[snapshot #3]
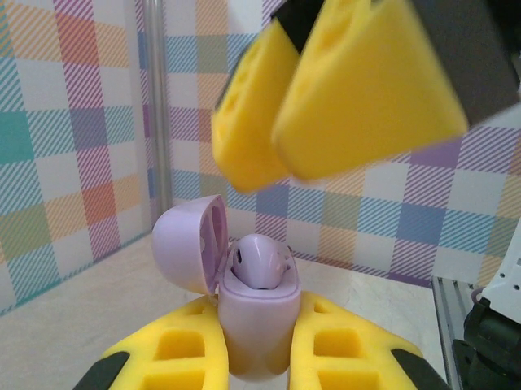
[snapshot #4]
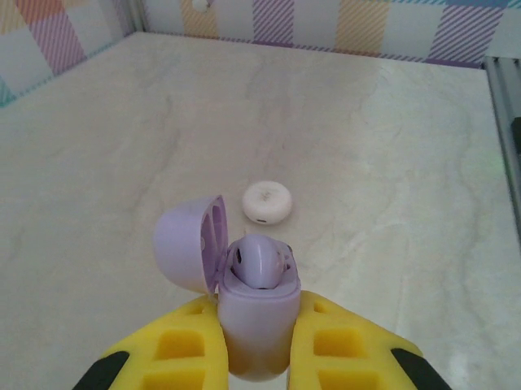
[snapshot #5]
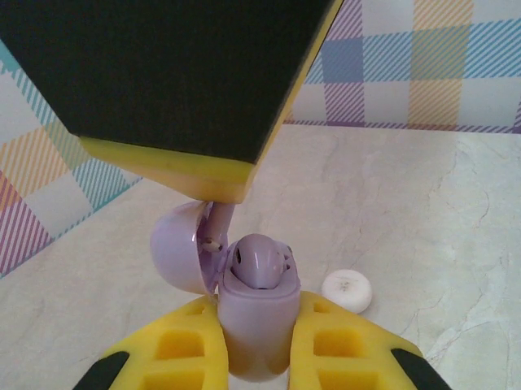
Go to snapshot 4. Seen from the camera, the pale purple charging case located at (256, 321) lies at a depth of 7 cm.
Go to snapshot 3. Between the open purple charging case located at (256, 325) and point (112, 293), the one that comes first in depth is the open purple charging case located at (256, 325).
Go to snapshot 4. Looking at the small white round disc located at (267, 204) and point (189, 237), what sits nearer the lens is point (189, 237).
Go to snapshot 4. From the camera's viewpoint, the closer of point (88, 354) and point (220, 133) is point (88, 354).
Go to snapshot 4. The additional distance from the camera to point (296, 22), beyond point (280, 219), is 34 cm.
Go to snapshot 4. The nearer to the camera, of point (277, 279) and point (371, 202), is point (277, 279).
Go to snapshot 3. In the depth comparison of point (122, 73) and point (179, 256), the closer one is point (179, 256).
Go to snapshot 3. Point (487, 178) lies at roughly 63 cm from the camera.
